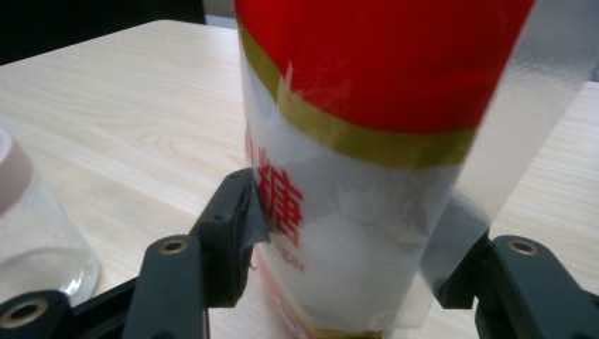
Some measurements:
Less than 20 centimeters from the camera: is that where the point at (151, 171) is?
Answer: No.
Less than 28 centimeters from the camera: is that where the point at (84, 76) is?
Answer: No.
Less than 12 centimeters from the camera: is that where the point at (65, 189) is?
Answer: No.
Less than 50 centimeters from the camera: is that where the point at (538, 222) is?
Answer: Yes.
